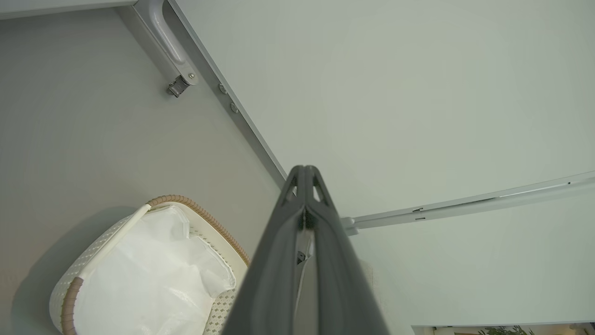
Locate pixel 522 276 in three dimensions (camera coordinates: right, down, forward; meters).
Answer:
(0.953, 0.497, 0.910)

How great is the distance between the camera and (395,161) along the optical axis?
72.4 cm

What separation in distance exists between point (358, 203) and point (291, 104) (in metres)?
0.453

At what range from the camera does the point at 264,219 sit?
789mm

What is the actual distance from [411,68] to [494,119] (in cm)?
27.1

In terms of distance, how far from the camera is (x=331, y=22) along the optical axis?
0.534 metres

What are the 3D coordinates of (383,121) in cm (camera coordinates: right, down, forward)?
(24.6, -11.1, 65.4)

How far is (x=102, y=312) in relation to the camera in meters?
0.303

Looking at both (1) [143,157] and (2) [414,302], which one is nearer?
(1) [143,157]

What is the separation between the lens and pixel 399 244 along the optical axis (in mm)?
953

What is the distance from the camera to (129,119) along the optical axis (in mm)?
480

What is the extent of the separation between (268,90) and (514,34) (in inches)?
23.29

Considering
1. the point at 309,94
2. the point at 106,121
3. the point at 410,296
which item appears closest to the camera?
the point at 106,121

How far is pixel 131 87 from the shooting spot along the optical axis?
0.501 m

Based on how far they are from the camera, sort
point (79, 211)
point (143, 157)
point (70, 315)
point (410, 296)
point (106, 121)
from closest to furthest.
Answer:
1. point (70, 315)
2. point (79, 211)
3. point (106, 121)
4. point (143, 157)
5. point (410, 296)

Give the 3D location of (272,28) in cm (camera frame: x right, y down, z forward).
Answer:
(-6.5, -33.2, 56.7)

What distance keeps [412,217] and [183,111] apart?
855mm

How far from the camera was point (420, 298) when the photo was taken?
3.811ft

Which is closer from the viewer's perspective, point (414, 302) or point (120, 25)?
point (120, 25)

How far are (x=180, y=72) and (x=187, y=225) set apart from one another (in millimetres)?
370

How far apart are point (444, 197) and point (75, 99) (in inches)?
40.12

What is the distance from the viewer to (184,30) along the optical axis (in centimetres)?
63.8
